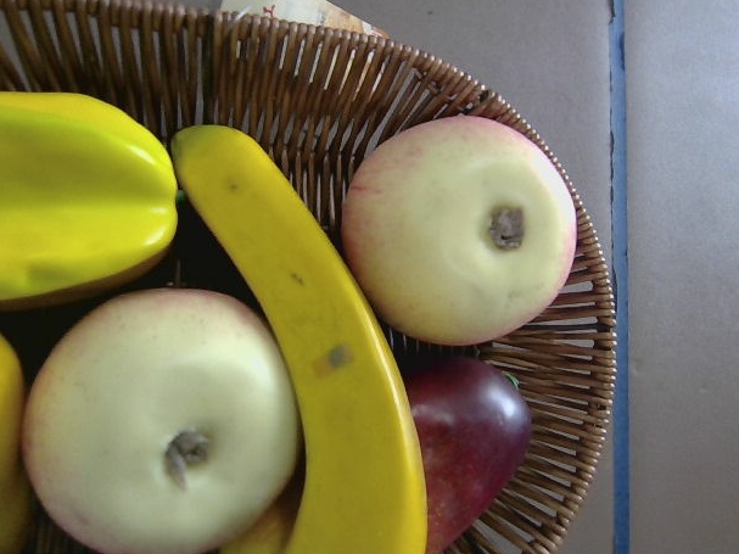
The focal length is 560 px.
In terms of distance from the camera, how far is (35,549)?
0.610ft

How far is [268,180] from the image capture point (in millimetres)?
182

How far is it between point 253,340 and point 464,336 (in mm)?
71

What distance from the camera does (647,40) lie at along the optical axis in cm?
30.3

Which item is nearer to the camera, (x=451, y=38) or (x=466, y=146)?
(x=466, y=146)

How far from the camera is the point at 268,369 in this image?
0.523ft

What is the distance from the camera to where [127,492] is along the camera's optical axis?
0.142m

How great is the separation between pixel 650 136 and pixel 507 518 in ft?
0.690

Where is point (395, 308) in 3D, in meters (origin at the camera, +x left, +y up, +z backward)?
(-0.008, -0.011, -0.187)

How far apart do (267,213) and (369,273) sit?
1.52 inches

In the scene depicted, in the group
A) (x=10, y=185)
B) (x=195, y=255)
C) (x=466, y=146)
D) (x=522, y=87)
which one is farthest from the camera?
(x=522, y=87)

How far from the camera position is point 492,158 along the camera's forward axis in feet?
0.576

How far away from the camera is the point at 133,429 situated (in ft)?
0.468

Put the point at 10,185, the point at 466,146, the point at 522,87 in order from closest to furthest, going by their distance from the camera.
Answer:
1. the point at 10,185
2. the point at 466,146
3. the point at 522,87

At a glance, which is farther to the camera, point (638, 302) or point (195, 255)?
point (638, 302)

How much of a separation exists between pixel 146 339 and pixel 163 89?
0.317 ft

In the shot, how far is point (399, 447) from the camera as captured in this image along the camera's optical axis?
0.501ft

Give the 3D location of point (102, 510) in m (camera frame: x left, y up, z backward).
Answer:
(0.067, -0.059, -0.141)

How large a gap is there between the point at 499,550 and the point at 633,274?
6.19 inches

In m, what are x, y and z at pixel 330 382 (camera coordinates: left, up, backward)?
(0.011, -0.030, -0.159)

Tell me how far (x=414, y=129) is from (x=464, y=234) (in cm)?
4.4

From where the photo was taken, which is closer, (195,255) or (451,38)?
(195,255)

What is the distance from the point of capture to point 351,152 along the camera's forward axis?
0.235 m
